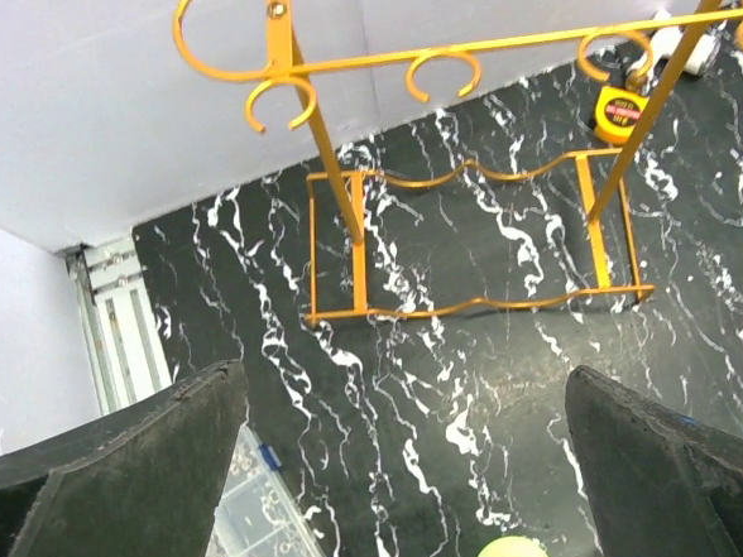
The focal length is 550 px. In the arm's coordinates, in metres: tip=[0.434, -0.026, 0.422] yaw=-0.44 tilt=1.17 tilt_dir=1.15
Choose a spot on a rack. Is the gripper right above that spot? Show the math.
Rack: pixel (284, 70)
Going straight down, the gripper lands at: (423, 444)
Error right in the image ~ -0.060 m
Error up in the image ~ 0.155 m
Image right, in the arm's axes = (cos(yaw), sin(yaw)) = (cos(-0.44), sin(-0.44)) = (0.905, -0.426)
Image up, in the arm's axes = (-sin(yaw), cos(yaw)) = (0.426, 0.905)
Move = error right * image right + error up * image up = -0.060 * (0.905, -0.426) + 0.155 * (0.426, 0.905) = (0.012, 0.166) m
Target = tip + move = (0.434, -0.026) + (0.012, 0.166) = (0.446, 0.140) m
Distance to move = sqrt(0.012**2 + 0.166**2) = 0.166 m
Lined up (within 0.02 m)? 0.166 >= 0.02, so no
